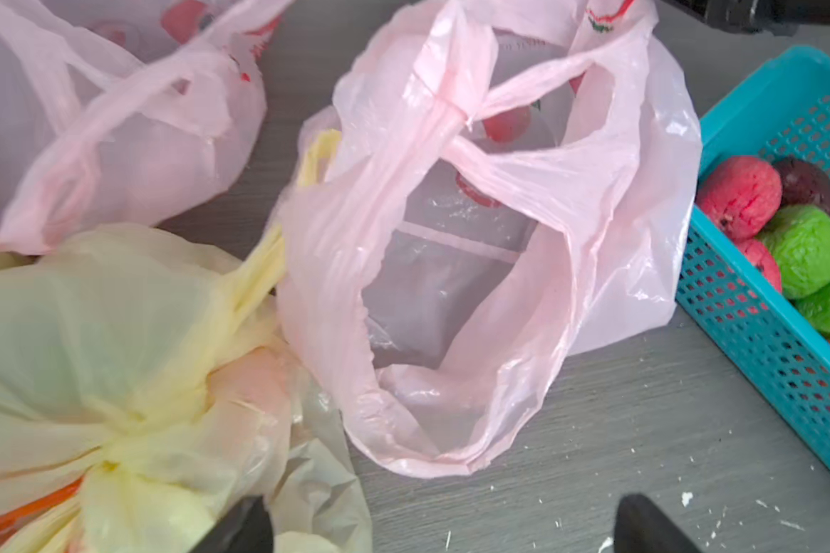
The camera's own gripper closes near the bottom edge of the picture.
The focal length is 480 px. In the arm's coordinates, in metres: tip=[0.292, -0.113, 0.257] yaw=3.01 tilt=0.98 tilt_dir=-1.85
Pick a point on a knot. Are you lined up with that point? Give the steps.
Knot: pixel (452, 123)
Where the gripper would land if lowered straight down: (350, 532)
Error right in the picture ≈ 0.022 m
Error up in the picture ≈ 0.154 m
Picture right, in the arm's axes = (cos(yaw), sin(yaw)) = (cos(3.01), sin(3.01)) = (-0.991, 0.131)
Picture up, in the arm's axes = (-sin(yaw), cos(yaw)) = (-0.131, -0.991)
Move = error right × picture right + error up × picture up = 0.022 × (-0.991, 0.131) + 0.154 × (-0.131, -0.991) = (-0.042, -0.150) m
New position = tip + move = (0.292, -0.113) + (-0.042, -0.150) = (0.250, -0.263) m
Distance to move = √((-0.042)² + (-0.150)²) = 0.156 m
Lined up (within 0.02 m)? 0.156 ≥ 0.02, so no
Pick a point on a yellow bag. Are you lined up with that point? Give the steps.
Yellow bag: pixel (70, 364)
Where the gripper would land if lowered straight down: (350, 532)
Error right in the picture ≈ -0.124 m
Error up in the picture ≈ 0.055 m
Picture right, in the arm's axes = (cos(yaw), sin(yaw)) = (cos(3.01), sin(3.01)) = (-0.991, 0.131)
Picture up, in the arm's axes = (-sin(yaw), cos(yaw)) = (-0.131, -0.991)
Move = error right × picture right + error up × picture up = -0.124 × (-0.991, 0.131) + 0.055 × (-0.131, -0.991) = (0.116, -0.071) m
New position = tip + move = (0.292, -0.113) + (0.116, -0.071) = (0.408, -0.184) m
Distance to move = √(0.116² + (-0.071)²) = 0.136 m
Lined up (within 0.02 m)? 0.136 ≥ 0.02, so no
